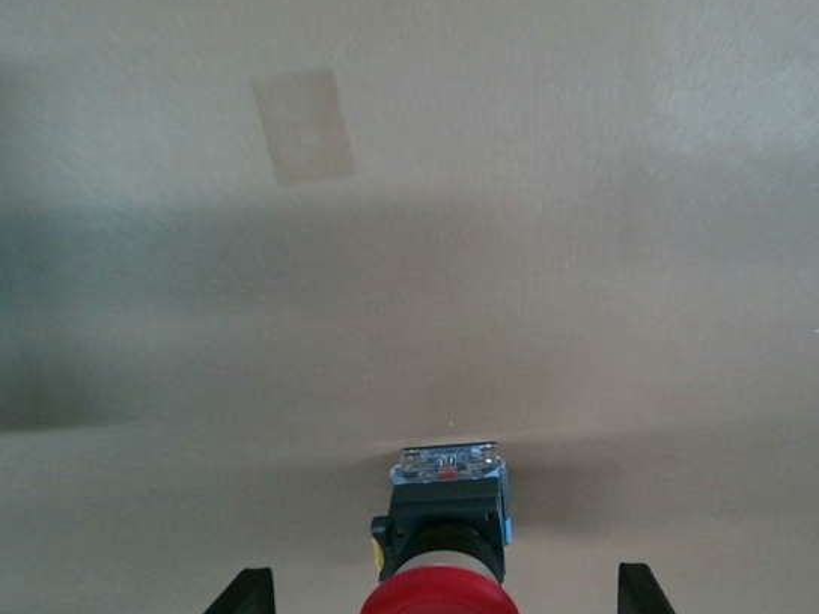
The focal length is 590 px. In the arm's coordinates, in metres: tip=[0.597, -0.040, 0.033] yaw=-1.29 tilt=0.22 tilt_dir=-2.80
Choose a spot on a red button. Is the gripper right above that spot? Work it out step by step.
Red button: at (441, 608)
Spot straight below the gripper: (449, 579)
Error right in the picture ≈ 0.000 m
Error up in the picture ≈ 0.015 m, ignoring height (the point only appears below the landing spot because of the viewpoint)
Picture right, in the arm's axes = (cos(yaw), sin(yaw)) = (cos(-1.29), sin(-1.29)) = (0.277, -0.961)
Picture up, in the arm's axes = (-sin(yaw), cos(yaw)) = (0.961, 0.277)
Move = error right · picture right + error up · picture up = 0.000 · (0.277, -0.961) + 0.015 · (0.961, 0.277) = (0.014, 0.004) m
Target = tip + move = (0.597, -0.040) + (0.014, 0.004) = (0.611, -0.036) m
Distance to move = √(0.014² + 0.004²) = 0.015 m
Lined up (within 0.02 m)? 0.015 < 0.02, so yes
